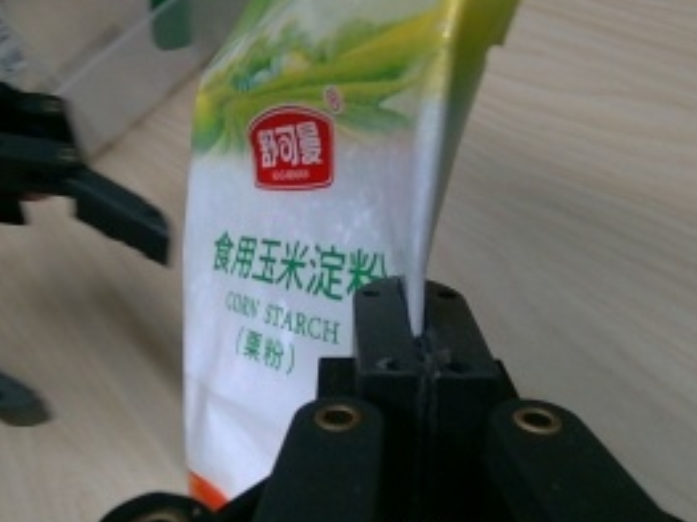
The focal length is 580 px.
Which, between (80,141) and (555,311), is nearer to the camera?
(555,311)

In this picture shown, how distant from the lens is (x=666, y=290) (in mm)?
213

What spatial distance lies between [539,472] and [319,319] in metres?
0.083

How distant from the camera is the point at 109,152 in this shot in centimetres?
36.8

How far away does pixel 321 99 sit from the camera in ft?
0.422

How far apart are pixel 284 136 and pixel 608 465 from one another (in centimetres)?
10.9

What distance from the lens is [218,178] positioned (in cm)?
17.3

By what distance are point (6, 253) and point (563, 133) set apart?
1.052 ft

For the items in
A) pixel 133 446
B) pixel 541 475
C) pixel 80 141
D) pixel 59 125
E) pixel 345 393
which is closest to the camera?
pixel 541 475

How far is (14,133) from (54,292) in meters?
0.131

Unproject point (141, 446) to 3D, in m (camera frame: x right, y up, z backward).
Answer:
(-0.090, -0.081, -0.246)

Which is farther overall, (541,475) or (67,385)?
(67,385)

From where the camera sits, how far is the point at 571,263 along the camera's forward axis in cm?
23.1

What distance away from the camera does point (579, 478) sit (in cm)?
5.9

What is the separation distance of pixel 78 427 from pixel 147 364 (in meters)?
0.042

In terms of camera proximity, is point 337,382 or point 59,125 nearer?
point 337,382

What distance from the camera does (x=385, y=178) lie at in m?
0.112

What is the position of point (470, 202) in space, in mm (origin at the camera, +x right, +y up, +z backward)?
(55, 26, -262)

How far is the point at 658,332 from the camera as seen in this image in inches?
8.10

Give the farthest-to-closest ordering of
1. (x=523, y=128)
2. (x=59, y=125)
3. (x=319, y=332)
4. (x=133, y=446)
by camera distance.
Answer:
(x=523, y=128)
(x=133, y=446)
(x=59, y=125)
(x=319, y=332)

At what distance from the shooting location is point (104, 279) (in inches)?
12.16

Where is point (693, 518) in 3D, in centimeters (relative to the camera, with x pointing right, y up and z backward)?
(10.6, -7.9, -17.3)

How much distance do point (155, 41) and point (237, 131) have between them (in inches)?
8.72
